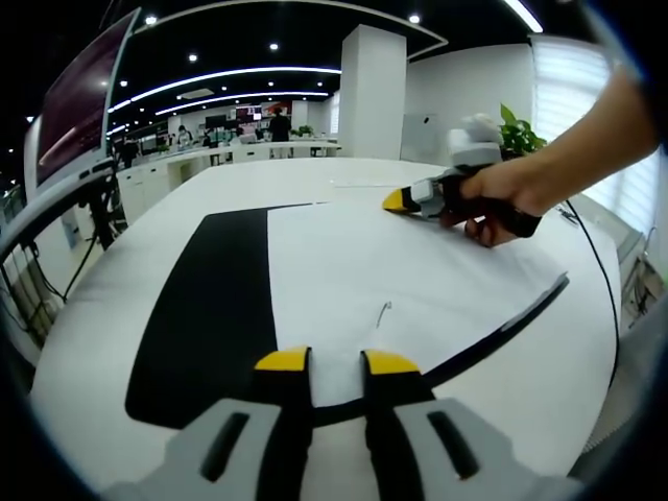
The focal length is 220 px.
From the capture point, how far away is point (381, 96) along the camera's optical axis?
231.5cm

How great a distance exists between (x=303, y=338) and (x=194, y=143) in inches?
241.05

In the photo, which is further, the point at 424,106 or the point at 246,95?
the point at 246,95

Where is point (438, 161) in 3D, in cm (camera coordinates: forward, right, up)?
(280.5, 151.1, 131.0)

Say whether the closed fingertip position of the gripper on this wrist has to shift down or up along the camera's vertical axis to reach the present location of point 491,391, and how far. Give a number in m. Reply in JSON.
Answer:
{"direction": "down", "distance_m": 0.030}

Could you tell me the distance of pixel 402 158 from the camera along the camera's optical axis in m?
3.556

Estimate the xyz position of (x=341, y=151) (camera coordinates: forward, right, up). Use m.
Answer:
(2.910, 0.076, 1.397)

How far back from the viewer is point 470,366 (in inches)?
4.28

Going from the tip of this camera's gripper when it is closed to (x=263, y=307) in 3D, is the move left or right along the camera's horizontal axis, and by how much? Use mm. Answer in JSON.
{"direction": "left", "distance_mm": 58}

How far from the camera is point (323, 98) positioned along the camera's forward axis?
19.612 ft

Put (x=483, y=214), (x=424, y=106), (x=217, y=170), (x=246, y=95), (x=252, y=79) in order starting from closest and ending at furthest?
(x=483, y=214)
(x=217, y=170)
(x=424, y=106)
(x=252, y=79)
(x=246, y=95)

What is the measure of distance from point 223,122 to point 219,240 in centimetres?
593.2

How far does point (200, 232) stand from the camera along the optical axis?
262 millimetres

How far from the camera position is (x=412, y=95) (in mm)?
3041

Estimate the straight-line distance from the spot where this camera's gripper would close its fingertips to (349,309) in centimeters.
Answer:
4.0

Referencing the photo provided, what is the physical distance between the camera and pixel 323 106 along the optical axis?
6181mm

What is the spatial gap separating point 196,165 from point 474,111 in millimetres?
3989

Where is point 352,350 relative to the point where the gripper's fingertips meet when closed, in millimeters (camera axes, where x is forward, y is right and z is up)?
(6, 6, -1)

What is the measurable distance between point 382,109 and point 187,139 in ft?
15.540

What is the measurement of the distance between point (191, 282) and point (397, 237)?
0.223 meters

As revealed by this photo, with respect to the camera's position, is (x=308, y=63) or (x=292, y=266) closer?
(x=292, y=266)

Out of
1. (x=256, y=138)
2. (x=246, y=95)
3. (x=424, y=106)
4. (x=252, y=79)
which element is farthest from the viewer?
(x=246, y=95)

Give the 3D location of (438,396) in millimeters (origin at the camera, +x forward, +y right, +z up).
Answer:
(95, 58, -83)

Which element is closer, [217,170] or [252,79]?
[217,170]

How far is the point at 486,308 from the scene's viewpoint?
0.142 metres

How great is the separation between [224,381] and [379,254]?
6.89 inches

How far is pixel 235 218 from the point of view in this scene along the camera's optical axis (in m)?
0.302
